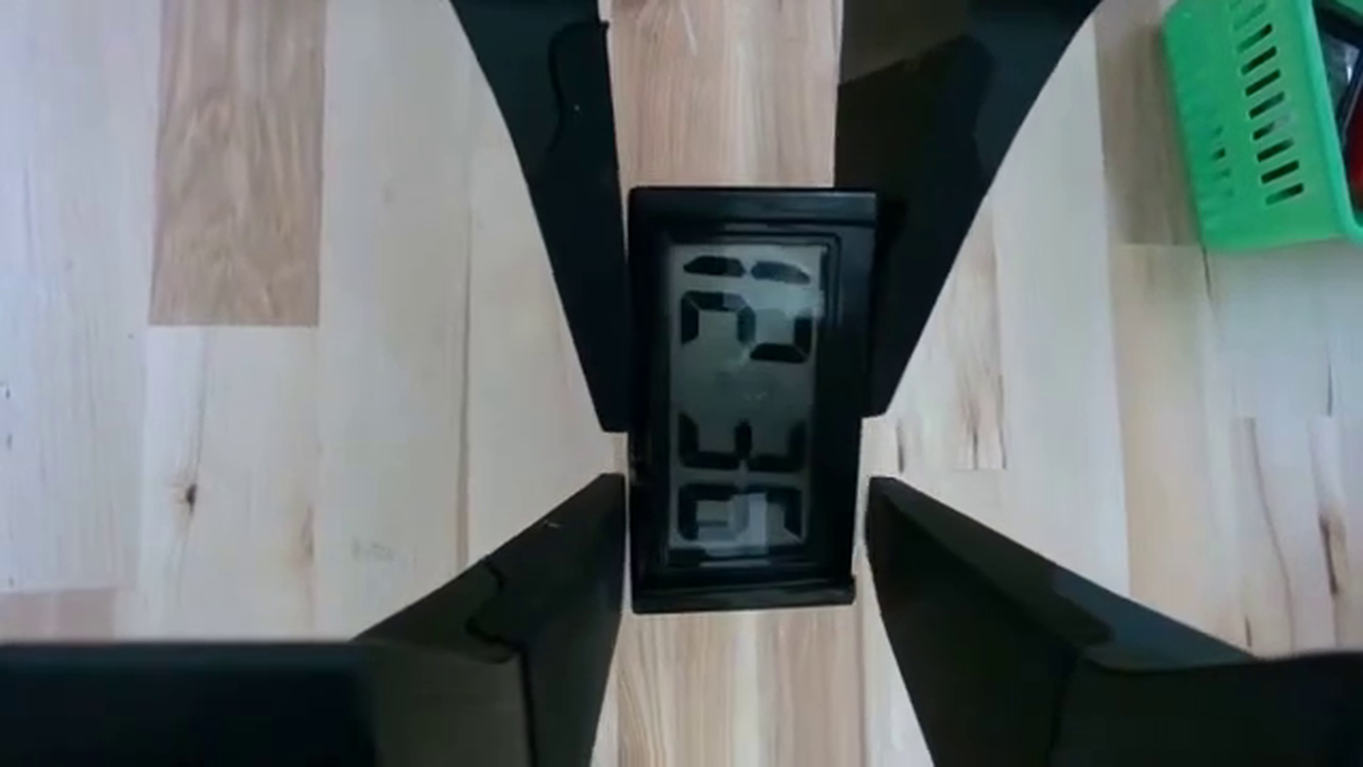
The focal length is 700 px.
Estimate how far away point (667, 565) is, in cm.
10.1
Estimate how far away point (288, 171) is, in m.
0.207
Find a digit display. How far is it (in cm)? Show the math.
Position in the image: (750, 395)
Opposite edges: (752, 190), (752, 608)
Size in the image = 608 − 190 = 418 px
Physical size ≈ 6.0 cm
Distance = focal length × physical size ÷ size in the image = 700 × 6.0 ÷ 418 = 10.0 cm
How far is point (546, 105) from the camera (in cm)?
8.0
